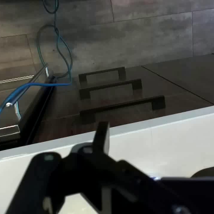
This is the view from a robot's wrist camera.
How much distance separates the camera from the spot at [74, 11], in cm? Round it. 116 cm
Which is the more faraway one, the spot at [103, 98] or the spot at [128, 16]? the spot at [128, 16]
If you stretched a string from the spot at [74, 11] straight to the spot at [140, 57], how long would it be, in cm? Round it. 44 cm
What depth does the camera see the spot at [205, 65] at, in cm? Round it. 100 cm
